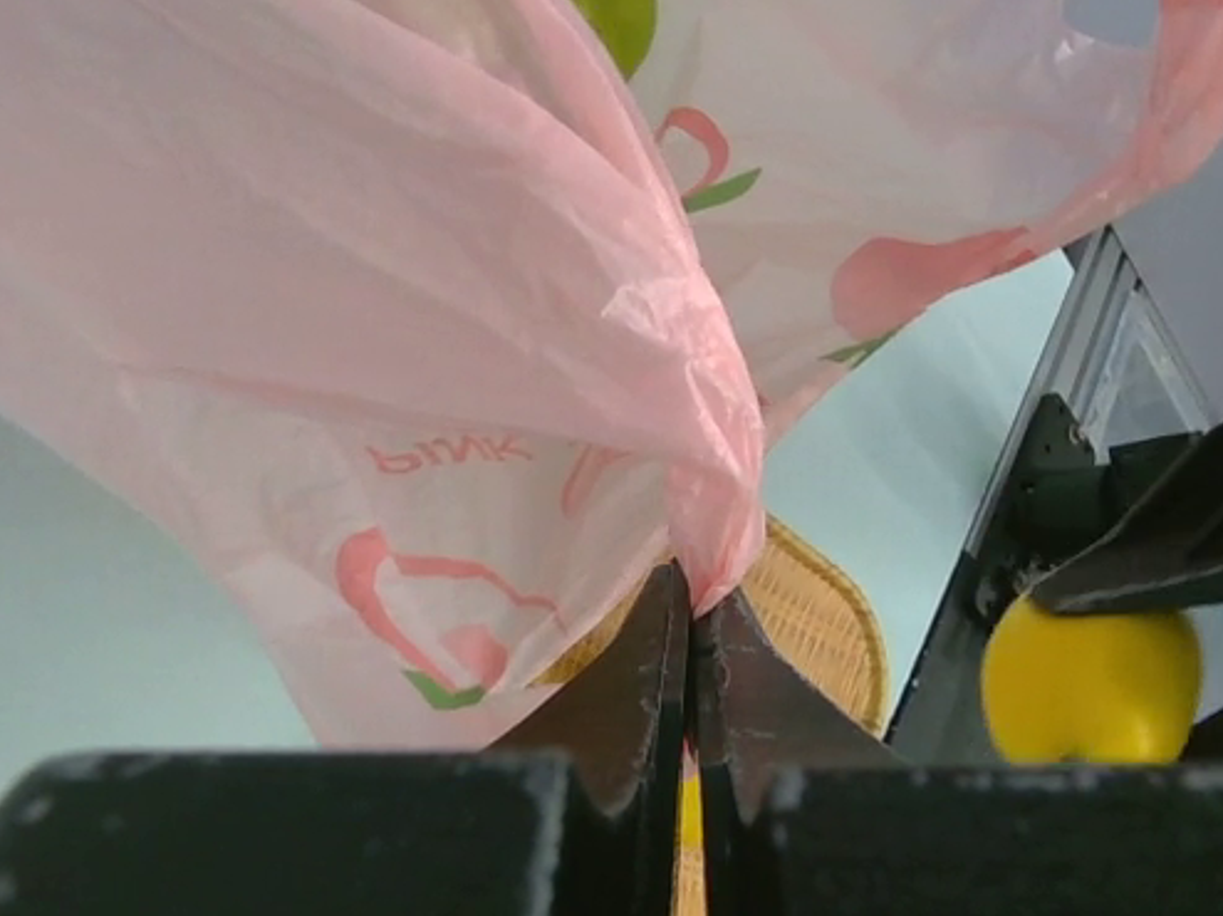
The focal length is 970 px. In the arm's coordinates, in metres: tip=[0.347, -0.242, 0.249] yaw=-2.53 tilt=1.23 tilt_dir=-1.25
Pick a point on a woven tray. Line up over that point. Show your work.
Woven tray: pixel (818, 615)
Going straight down, the gripper lands at: (256, 658)
Offset right in the picture: about 0.265 m
Offset up in the picture: about 0.031 m
Picture right, in the arm's axes = (cos(yaw), sin(yaw)) = (cos(-2.53), sin(-2.53)) = (-0.819, -0.574)
Picture up, in the arm's axes = (-sin(yaw), cos(yaw)) = (0.574, -0.819)
Move = offset right * picture right + offset up * picture up = 0.265 * (-0.819, -0.574) + 0.031 * (0.574, -0.819) = (-0.199, -0.177) m
Target = tip + move = (0.347, -0.242) + (-0.199, -0.177) = (0.148, -0.419) m
Length of the move = sqrt((-0.199)^2 + (-0.177)^2) = 0.266 m
Lined up to begin with (within 0.02 m)? 0.266 >= 0.02, so no
